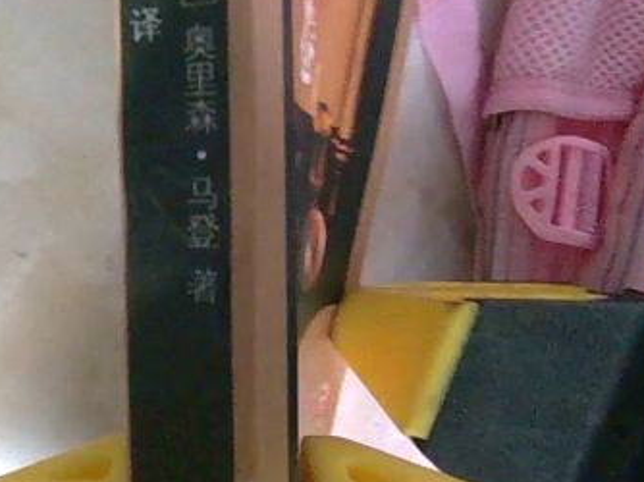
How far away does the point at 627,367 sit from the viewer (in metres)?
0.16

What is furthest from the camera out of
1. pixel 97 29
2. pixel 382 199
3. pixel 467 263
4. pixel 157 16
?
pixel 467 263

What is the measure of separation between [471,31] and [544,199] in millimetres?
56

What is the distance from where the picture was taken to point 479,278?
0.26 metres

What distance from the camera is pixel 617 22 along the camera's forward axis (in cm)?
24.0

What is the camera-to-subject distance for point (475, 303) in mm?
170

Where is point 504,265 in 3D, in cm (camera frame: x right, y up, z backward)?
(5.7, -0.7, -25.2)

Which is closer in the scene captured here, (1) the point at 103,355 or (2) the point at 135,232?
(2) the point at 135,232

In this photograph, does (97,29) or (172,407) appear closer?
(172,407)

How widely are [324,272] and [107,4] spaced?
78 millimetres

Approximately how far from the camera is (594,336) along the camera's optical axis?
0.16 meters

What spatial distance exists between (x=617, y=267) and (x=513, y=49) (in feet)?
0.25

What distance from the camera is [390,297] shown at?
182 mm

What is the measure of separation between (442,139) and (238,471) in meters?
0.19

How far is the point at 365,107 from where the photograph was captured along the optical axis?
0.18 meters

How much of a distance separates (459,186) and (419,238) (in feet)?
0.08

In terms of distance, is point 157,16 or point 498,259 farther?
point 498,259

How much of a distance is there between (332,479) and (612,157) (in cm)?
19.9

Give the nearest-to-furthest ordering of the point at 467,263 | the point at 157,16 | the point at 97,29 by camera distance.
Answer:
1. the point at 157,16
2. the point at 97,29
3. the point at 467,263

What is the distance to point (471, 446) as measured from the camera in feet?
0.55

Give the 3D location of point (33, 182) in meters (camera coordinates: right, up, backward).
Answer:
(-0.056, 0.011, -0.142)

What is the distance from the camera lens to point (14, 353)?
146 millimetres

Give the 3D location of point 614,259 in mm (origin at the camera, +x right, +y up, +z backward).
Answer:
(91, -5, -251)
